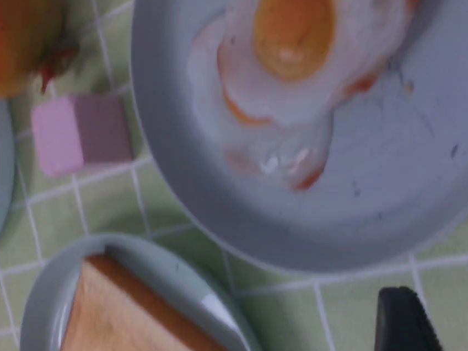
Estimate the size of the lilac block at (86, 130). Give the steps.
Actual size ≈ 5.0 cm
Edge pixels: (35, 141), (126, 123)
Apparent size = sqrt((126 - 35)^2 + (141 - 123)^2) = 93 px
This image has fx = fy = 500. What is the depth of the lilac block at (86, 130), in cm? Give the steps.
Distance = focal length * actual size / apparent size = 500 * 5.0 / 93 = 26.9 cm
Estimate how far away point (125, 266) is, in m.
0.292
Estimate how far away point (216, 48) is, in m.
0.253
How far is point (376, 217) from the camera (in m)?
0.222
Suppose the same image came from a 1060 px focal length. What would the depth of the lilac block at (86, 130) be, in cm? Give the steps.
Distance = focal length * actual size / apparent size = 1060 * 5.0 / 93 = 57.0 cm
